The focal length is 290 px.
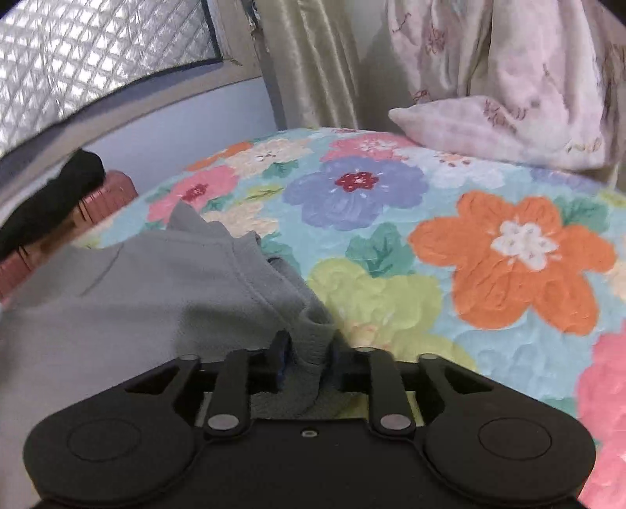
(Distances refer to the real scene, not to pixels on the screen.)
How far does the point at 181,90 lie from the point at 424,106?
0.765 meters

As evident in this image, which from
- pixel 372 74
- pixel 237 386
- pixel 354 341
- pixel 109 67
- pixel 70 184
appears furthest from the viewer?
pixel 372 74

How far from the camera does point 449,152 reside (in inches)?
13.40

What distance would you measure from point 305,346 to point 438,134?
1.213ft

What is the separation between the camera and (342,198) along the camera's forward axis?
0.289 m

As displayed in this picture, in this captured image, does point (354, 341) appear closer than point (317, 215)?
Yes

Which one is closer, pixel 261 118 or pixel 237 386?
pixel 237 386

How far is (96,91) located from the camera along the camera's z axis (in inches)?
21.47

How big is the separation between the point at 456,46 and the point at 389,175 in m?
0.376

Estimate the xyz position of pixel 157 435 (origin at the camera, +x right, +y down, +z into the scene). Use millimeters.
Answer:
(-31, 34, 48)

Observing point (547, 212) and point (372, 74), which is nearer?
point (547, 212)

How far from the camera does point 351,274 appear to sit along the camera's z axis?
0.673 ft

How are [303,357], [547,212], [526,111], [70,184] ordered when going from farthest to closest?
[70,184], [526,111], [547,212], [303,357]

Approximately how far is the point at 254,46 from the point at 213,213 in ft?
2.954

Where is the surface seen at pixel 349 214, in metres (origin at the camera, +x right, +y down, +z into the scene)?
(0.038, -0.054, 0.264)

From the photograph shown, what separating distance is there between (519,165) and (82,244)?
677 mm

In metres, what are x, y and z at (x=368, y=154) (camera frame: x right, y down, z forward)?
(0.085, -0.166, 0.377)

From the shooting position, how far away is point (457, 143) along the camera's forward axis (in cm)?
33.3

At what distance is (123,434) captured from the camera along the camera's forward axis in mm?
46

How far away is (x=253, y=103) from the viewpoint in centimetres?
93.4

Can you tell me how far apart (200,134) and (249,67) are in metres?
0.323

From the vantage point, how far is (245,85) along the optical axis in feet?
2.885

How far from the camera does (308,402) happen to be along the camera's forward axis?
12.3 centimetres
